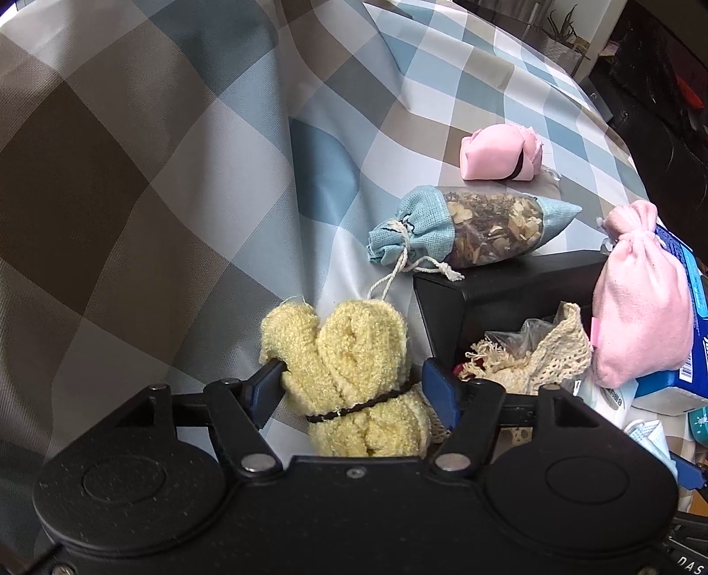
what's the real distance the spot at 385,65 to the spot at 394,435
[millimeters] Digits only.
=> 321
Judge whether the spot at 547,284 lies more than 300 millimeters away from the camera. Answer yes or no.
=> No
So how far away from us is the spot at 330,380 in this picture, in millimeters? Digits only.
=> 123
Taking 100 millimeters as the threshold, is the spot at 342,185 beyond it from the camera? Answer yes or no.
=> Yes
What's the distance from my viewpoint to the spot at 368,296, in millimeters? Digits only.
=> 178
Range to the spot at 394,435, in millimeters? Digits only.
=> 114
Range to the spot at 385,65, in millimeters? Digits only.
=> 275
Measure how far the spot at 148,243 and the spot at 547,284 are from each other. [millimeters] Digits only.
=> 192
